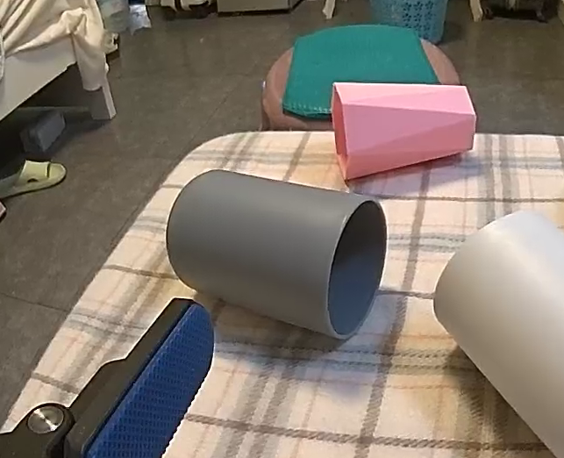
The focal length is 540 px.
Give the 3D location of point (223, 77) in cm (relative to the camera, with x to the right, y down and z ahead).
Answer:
(-23.6, -55.7, 198.4)

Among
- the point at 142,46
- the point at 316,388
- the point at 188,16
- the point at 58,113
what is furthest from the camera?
the point at 188,16

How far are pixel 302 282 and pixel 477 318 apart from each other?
7.8 cm

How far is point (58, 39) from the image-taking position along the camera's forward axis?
1.443m

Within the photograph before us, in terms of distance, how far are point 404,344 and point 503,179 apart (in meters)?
0.163

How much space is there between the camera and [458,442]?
214 millimetres

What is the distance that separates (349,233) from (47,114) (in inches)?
67.68

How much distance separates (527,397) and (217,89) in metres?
1.844

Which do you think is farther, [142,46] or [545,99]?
[142,46]

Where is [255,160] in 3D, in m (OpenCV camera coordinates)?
(-0.022, -0.054, 0.432)

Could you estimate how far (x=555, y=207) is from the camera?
0.325m

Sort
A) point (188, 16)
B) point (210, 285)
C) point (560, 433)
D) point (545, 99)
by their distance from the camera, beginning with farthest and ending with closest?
1. point (188, 16)
2. point (545, 99)
3. point (210, 285)
4. point (560, 433)

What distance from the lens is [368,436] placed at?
22.7cm

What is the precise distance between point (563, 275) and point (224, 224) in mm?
158

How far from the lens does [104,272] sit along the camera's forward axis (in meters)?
0.345

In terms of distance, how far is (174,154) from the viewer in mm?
1555

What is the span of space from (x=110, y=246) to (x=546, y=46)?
5.762 ft

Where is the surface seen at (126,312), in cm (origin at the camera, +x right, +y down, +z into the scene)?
(-9.5, 5.1, 31.4)

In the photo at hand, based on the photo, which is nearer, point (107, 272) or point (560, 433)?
point (560, 433)

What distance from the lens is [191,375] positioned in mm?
110

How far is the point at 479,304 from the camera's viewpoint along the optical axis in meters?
0.206

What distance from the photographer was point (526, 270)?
0.196 meters

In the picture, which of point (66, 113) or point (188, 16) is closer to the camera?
point (66, 113)
